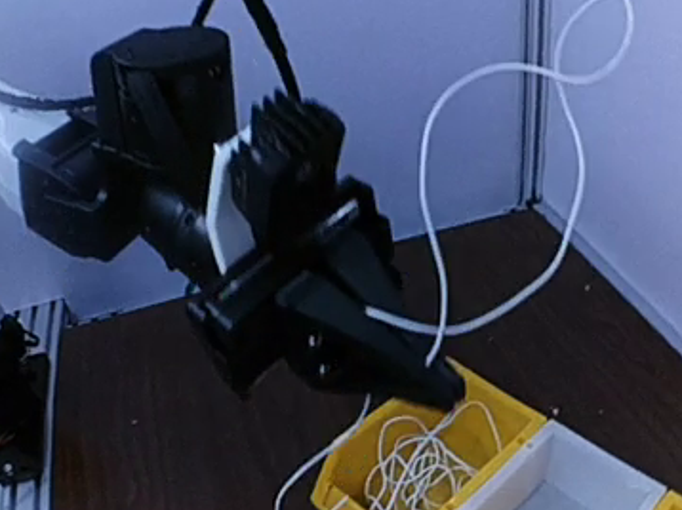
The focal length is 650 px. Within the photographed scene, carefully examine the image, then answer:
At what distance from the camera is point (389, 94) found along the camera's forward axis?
849mm

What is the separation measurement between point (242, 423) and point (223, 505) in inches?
4.04

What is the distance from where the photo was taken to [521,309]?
756 millimetres

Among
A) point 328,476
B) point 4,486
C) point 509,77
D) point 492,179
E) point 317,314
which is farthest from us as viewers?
point 492,179

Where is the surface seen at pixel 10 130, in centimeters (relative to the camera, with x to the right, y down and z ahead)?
(-19.7, -7.3, 34.6)

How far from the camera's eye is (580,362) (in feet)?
2.207

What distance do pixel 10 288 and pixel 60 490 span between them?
353mm

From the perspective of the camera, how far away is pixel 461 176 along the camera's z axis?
950 millimetres

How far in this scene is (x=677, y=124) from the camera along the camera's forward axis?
0.626 meters

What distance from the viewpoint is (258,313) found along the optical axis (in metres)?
0.258

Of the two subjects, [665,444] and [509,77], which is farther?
[509,77]

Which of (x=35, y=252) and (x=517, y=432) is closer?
(x=517, y=432)

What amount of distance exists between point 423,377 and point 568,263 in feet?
2.086

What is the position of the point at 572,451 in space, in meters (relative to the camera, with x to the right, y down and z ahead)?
(0.191, 0.166, 0.499)

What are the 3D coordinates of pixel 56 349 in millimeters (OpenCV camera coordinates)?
(-374, 120, 787)

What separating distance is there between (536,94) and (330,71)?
309 mm

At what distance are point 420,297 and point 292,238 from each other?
0.547 meters

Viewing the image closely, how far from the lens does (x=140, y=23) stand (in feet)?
2.320

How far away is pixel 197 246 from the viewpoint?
0.304 meters

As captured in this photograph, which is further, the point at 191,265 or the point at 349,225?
the point at 191,265

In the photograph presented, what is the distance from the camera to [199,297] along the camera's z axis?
26.2 centimetres

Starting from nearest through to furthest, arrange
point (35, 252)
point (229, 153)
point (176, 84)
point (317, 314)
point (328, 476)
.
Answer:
point (229, 153), point (317, 314), point (176, 84), point (328, 476), point (35, 252)

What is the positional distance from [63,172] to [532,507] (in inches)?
18.29
